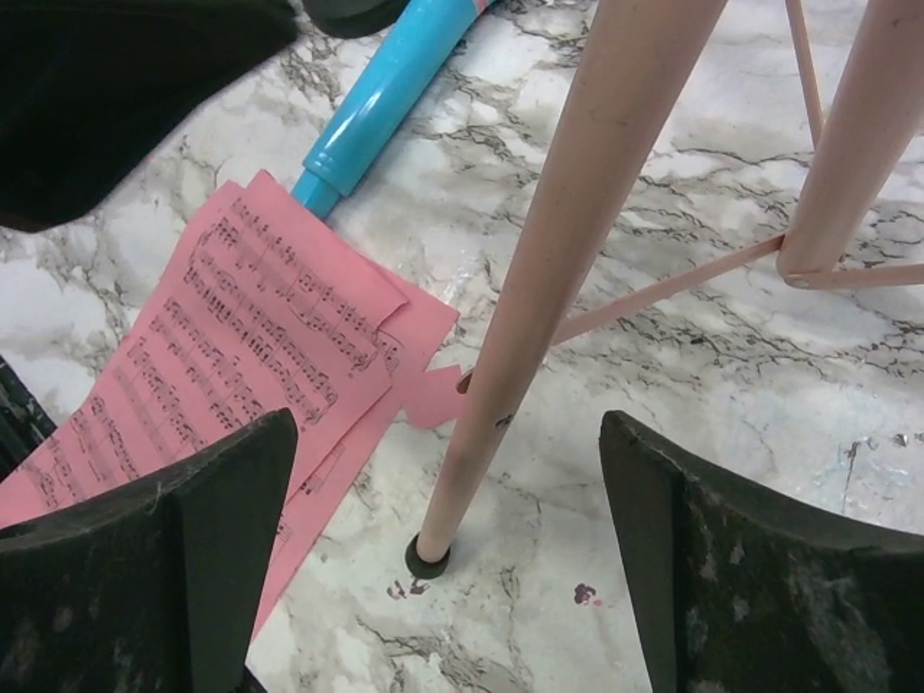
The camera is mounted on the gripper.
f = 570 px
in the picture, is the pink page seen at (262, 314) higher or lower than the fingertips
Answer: The pink page seen at (262, 314) is higher in the picture.
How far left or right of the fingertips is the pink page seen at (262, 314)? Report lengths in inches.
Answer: For the pink page seen at (262, 314): 4.5 inches left.
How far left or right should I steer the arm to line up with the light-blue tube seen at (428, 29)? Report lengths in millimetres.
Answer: Probably 14 millimetres left.
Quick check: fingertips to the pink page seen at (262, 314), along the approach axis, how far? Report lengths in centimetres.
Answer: Still 15.4 centimetres.
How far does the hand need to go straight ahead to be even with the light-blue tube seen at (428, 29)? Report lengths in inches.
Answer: Around 10.2 inches to go.
